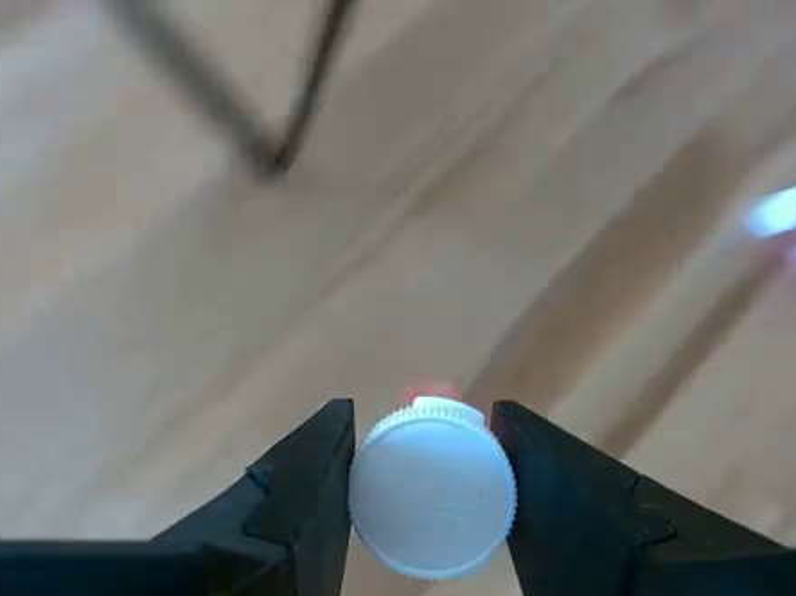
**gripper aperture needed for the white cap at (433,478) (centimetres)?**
Close to 2.6 centimeters.

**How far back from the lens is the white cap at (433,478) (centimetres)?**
I'd say 9.1 centimeters.

